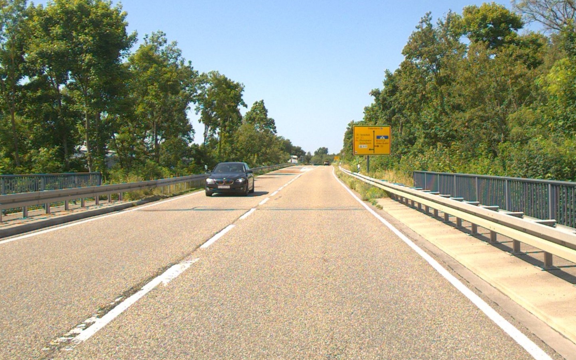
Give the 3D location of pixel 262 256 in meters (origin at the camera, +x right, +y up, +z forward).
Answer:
(-0.39, -1.12, 10.16)

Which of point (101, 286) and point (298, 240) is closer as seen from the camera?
point (101, 286)

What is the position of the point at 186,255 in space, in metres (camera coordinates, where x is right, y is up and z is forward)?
(-1.57, -1.12, 10.23)

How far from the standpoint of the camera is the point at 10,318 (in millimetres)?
6312

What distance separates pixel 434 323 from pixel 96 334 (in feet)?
9.90

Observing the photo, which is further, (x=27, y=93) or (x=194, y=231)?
(x=27, y=93)

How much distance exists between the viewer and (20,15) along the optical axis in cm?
4172

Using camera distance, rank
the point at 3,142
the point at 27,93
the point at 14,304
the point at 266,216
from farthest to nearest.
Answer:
the point at 27,93 > the point at 3,142 > the point at 266,216 > the point at 14,304

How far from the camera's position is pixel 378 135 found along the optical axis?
5678 cm

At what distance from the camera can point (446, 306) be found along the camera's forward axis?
6.58 m

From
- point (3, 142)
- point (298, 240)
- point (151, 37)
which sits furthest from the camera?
point (151, 37)

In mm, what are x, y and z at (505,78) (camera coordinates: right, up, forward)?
(11926, 5287, 34645)

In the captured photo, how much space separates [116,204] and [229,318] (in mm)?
16027

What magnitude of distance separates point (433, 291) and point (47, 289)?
441 cm

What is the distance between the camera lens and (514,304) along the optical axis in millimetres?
6620

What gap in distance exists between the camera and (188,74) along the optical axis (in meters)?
72.7

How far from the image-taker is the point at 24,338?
5.62 meters

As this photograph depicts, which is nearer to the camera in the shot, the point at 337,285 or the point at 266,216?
the point at 337,285

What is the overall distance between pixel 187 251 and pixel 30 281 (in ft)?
9.60

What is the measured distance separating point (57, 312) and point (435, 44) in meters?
45.0

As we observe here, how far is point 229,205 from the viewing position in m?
22.2

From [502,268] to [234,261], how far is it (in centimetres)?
381

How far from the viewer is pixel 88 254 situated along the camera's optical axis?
10.5 m
